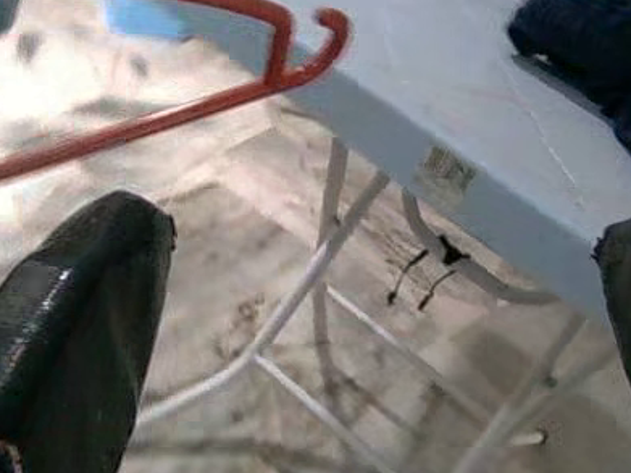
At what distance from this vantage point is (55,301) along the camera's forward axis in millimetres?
68

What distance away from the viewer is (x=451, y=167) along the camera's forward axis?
1.204 ft

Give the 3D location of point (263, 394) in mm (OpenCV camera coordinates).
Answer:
(-85, 261, 1106)

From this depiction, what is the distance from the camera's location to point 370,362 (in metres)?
1.241

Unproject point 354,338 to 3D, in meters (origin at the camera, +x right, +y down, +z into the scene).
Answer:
(0.075, 0.194, 1.274)

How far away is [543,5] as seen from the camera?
0.522m

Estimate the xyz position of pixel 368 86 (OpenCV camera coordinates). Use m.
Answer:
(0.031, -0.089, 0.382)

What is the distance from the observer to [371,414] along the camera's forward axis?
3.777 feet

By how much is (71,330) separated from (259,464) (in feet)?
3.272

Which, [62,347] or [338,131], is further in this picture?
[338,131]

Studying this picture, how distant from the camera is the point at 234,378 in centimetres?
98.0

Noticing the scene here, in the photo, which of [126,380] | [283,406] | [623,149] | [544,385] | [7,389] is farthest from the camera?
[283,406]

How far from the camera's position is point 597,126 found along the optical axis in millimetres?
491

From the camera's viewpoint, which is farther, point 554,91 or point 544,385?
point 544,385

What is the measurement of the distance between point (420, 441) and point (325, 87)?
2.905 ft

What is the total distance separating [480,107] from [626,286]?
35.5 cm

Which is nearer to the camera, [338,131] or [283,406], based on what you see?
[338,131]

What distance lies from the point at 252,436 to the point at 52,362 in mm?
1021

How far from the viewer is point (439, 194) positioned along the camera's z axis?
1.230 ft

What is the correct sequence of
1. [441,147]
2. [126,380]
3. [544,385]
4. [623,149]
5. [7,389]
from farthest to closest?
[544,385] > [623,149] > [441,147] > [126,380] > [7,389]

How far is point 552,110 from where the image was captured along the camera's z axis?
477 mm

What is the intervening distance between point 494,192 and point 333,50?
126 mm
